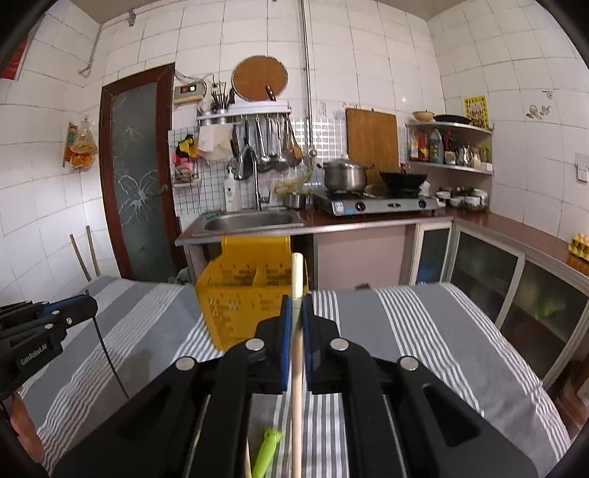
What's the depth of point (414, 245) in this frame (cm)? 114.9 cm.
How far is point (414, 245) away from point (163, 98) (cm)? 186.2 cm.
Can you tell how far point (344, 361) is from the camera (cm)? 6.8 cm.
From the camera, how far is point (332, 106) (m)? 1.369 m.
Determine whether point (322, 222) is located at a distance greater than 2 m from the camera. No.
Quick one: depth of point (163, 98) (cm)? 112.6 cm.
